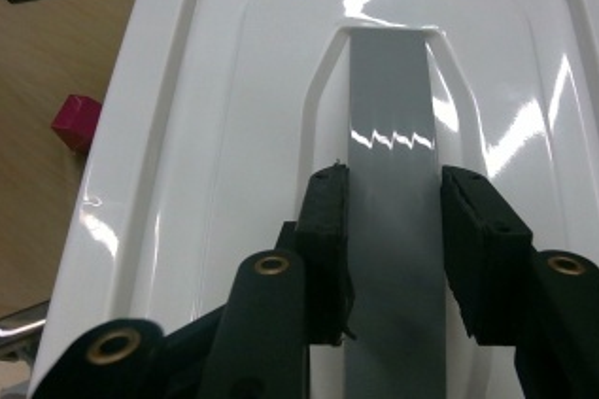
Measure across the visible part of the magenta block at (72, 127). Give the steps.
True span: about 3.8 cm
Opposite edges: (67, 145), (83, 97)
Span in the image = sqrt((83 - 67)^2 + (145 - 97)^2) = 51 px
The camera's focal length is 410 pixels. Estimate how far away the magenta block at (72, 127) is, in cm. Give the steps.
Distance = focal length * true span / span in the image = 410 * 3.8 / 51 = 30.5 cm
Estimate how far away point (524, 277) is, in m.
0.074
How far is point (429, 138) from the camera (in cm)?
11.6
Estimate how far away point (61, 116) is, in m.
0.298
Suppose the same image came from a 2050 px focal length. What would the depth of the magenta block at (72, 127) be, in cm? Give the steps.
Distance = focal length * true span / span in the image = 2050 * 3.8 / 51 = 152.7 cm
